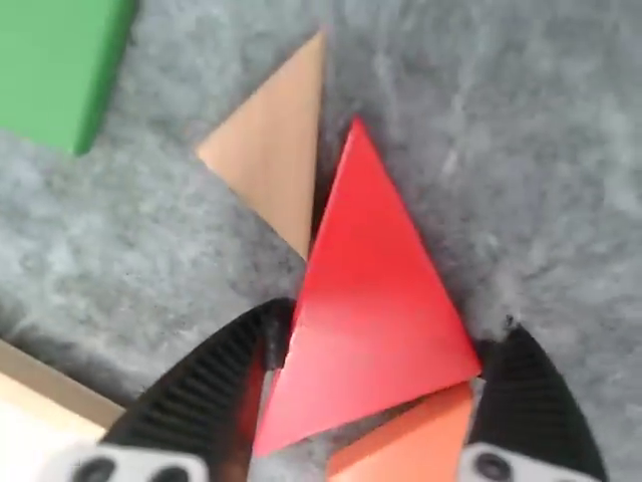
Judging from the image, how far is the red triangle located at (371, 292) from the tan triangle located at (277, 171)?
36 millimetres

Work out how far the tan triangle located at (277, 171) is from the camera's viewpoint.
103 millimetres

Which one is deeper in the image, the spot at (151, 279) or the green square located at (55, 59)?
The spot at (151, 279)

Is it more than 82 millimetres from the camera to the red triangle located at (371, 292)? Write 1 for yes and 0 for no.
1

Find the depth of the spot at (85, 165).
111 millimetres

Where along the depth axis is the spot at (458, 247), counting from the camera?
112 millimetres

